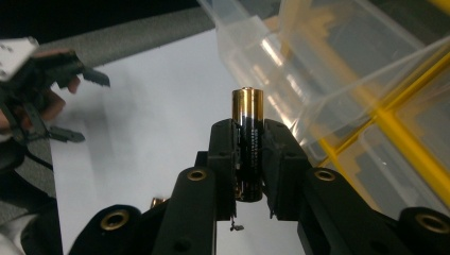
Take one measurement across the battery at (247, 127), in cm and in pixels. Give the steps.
Actual span ≈ 4.8 cm
Edges: (247, 87), (247, 201)
Span in pixels = 201 − 87 = 114 px
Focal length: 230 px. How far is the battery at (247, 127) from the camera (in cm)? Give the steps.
Distance from the camera = focal length × actual span / span in pixels = 230 × 4.8 / 114 = 9.7 cm
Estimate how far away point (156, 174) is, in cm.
38.6
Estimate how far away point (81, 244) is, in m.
0.048
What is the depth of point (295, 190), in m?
0.075
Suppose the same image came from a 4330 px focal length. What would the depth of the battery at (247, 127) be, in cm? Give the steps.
Distance from the camera = focal length × actual span / span in pixels = 4330 × 4.8 / 114 = 182.3 cm
